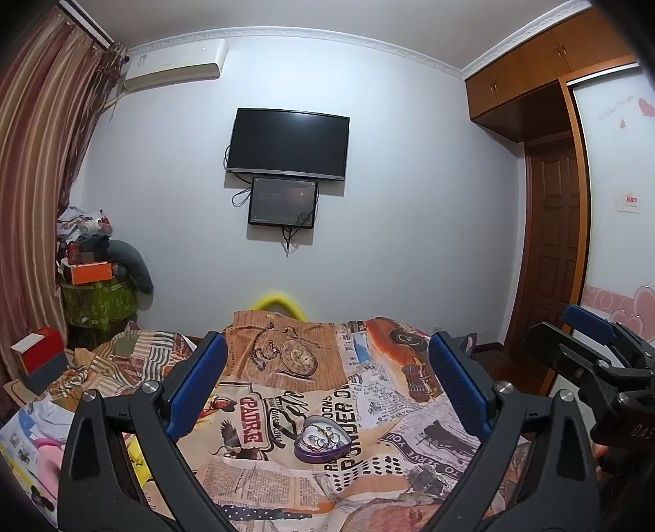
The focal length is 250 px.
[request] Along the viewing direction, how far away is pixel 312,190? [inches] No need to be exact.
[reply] Approx. 58 in.
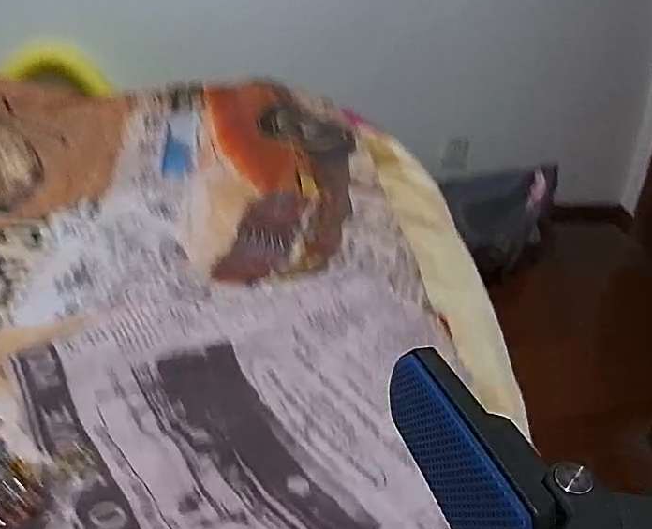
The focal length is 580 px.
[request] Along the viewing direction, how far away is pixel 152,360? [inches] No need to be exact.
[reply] Approx. 14 in.
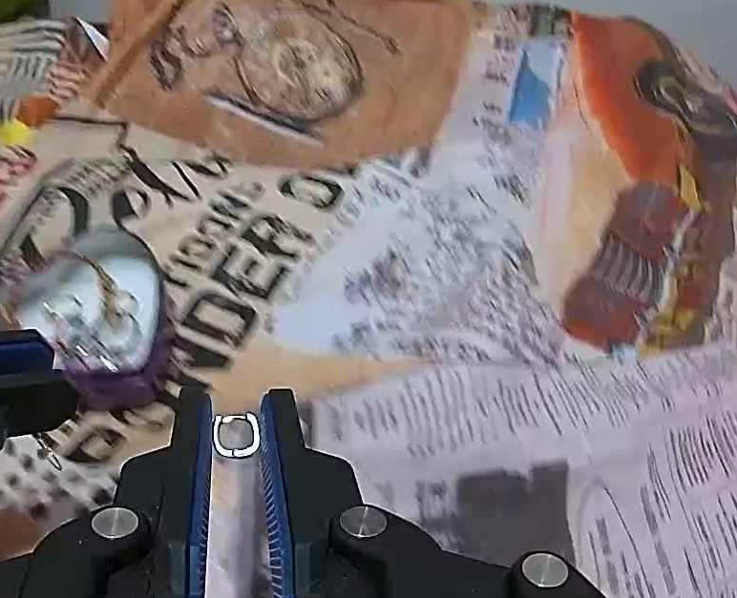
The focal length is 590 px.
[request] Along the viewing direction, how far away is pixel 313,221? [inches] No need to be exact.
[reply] Approx. 14 in.
